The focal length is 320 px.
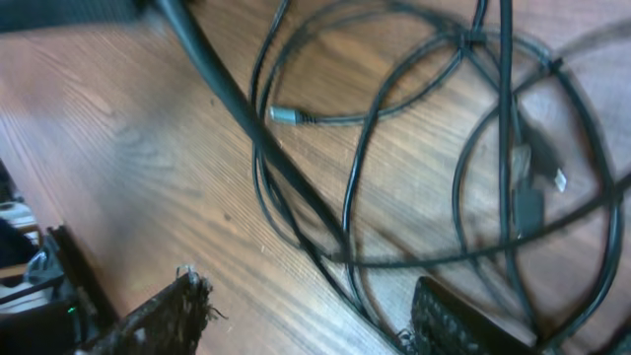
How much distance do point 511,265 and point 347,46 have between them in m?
0.154

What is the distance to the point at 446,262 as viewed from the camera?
172mm

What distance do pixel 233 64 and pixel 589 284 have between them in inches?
10.32

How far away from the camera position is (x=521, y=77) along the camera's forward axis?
152 millimetres

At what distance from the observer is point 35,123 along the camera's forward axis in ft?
1.708

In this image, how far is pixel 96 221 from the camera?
0.403m

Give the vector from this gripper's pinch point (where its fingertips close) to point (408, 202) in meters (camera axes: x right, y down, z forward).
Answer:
(0.055, -0.020, 0.088)

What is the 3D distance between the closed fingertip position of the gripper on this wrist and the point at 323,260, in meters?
0.123

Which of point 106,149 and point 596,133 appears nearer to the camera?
point 596,133

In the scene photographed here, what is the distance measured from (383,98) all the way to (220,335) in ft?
0.771

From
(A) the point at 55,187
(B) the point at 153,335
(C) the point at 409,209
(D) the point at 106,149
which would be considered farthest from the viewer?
(A) the point at 55,187

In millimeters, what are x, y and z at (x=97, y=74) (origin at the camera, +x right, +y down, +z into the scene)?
(-270, -127, 397)

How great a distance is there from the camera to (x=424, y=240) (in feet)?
0.585

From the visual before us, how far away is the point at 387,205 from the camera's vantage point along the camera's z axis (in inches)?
7.47

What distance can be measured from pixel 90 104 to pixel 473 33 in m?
0.444

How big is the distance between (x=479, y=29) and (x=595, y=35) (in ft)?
0.152

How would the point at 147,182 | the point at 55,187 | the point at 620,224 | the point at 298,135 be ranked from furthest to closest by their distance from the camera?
the point at 55,187 → the point at 147,182 → the point at 298,135 → the point at 620,224

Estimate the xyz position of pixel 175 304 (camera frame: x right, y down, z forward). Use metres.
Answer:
(-0.032, 0.030, 0.074)

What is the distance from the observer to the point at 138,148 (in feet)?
1.128

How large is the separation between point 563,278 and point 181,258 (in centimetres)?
28.7

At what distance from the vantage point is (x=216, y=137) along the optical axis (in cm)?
27.3

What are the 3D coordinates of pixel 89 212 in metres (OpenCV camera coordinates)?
(-0.292, 0.048, 0.413)

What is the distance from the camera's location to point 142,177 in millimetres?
339

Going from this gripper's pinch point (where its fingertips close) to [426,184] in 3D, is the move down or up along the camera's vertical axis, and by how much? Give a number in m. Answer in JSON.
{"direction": "up", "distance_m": 0.030}

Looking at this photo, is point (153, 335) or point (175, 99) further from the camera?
point (175, 99)

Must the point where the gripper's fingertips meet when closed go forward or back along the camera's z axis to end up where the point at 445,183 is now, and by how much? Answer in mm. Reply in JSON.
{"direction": "forward", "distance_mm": 77}

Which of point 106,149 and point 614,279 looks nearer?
point 614,279
